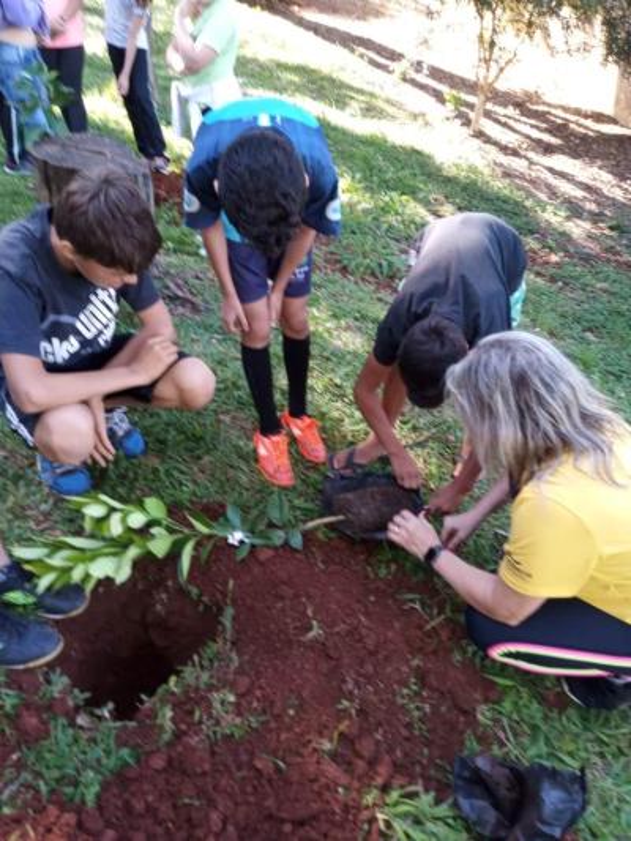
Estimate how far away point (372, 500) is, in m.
2.615
